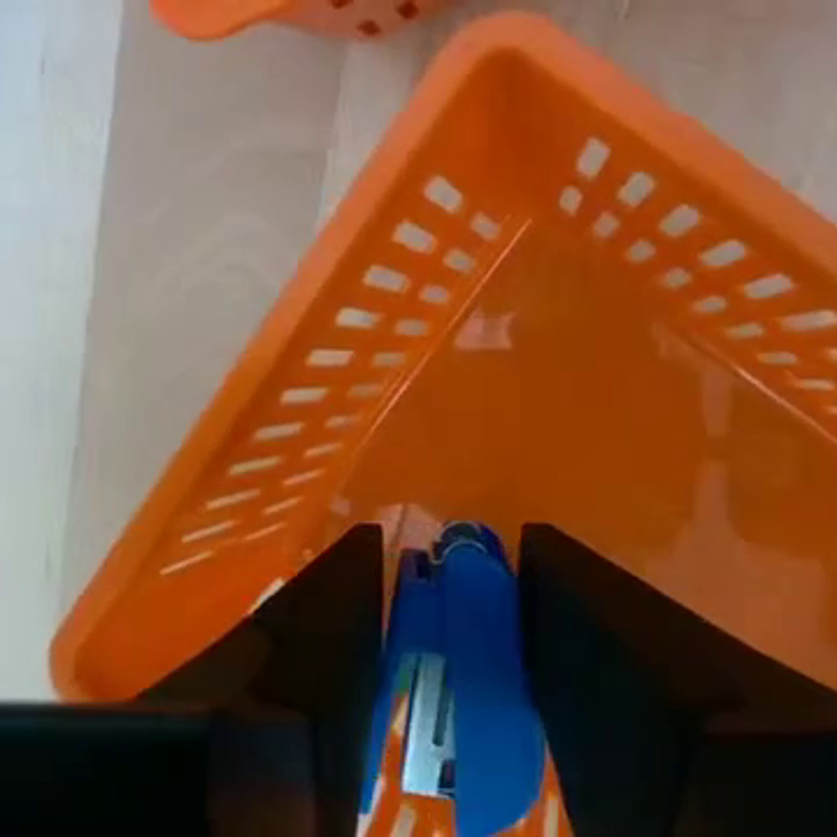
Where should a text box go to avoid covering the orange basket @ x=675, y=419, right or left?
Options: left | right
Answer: left
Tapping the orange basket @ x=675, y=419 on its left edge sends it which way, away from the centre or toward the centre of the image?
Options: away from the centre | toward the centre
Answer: away from the centre
